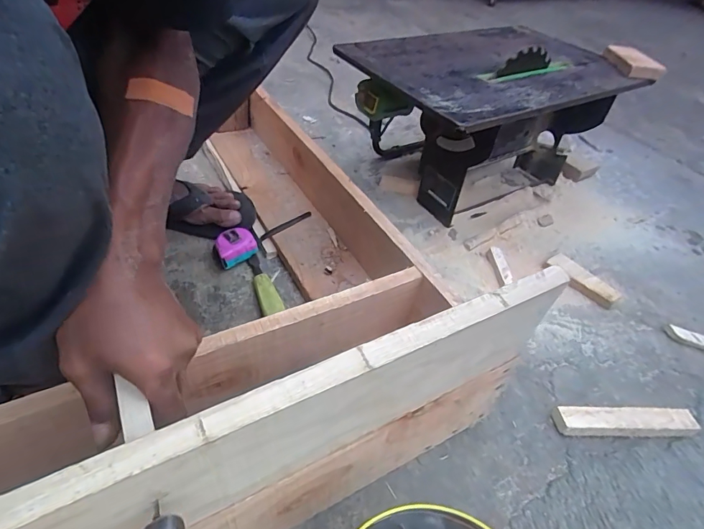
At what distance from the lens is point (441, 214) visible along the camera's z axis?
0.770 m

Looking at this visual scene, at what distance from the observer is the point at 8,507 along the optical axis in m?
0.197

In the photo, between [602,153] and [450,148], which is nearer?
[450,148]

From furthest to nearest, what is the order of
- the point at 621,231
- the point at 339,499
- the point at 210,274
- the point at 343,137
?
1. the point at 343,137
2. the point at 621,231
3. the point at 210,274
4. the point at 339,499

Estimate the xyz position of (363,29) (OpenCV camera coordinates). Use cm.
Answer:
(4.1, -86.5, 156.2)

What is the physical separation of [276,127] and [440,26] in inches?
53.77

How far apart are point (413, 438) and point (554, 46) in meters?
0.767

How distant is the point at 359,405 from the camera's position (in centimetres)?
30.4

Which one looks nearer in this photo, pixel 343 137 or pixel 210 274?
pixel 210 274

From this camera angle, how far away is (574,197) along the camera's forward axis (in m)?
0.867

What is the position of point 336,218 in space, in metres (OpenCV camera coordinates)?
(-0.024, -0.072, 0.670)

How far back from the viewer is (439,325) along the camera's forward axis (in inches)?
11.81

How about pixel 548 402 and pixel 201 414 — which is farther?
pixel 548 402

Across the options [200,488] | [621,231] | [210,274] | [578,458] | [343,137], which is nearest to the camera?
[200,488]

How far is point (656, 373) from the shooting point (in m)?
0.592

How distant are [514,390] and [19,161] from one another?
542mm

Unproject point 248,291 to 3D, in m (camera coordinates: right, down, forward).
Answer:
(-0.148, 0.039, 0.612)

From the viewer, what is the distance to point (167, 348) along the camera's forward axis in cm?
28.1

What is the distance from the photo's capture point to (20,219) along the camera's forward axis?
0.180 m

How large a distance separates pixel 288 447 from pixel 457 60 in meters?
0.671

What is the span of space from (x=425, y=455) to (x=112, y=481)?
34.6cm

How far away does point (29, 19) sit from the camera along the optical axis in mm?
176

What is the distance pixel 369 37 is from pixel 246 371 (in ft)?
4.795
